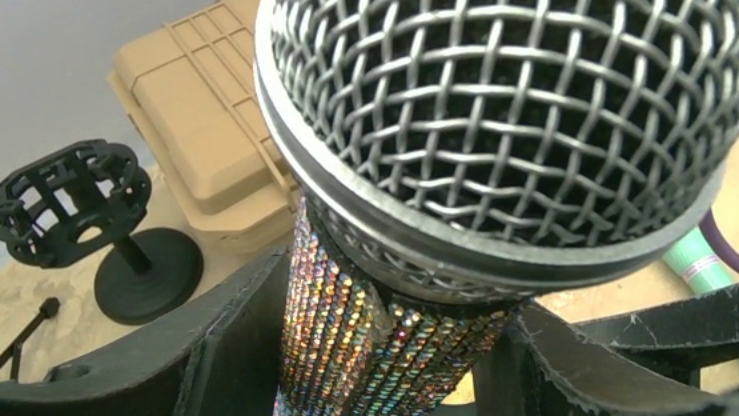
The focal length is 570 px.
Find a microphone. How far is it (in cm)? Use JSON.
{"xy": [509, 15], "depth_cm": 5.4}
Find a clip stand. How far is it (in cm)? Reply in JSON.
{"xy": [149, 275], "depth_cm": 57.9}
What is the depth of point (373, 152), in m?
0.061
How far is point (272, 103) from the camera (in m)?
0.067
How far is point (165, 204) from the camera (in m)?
0.655
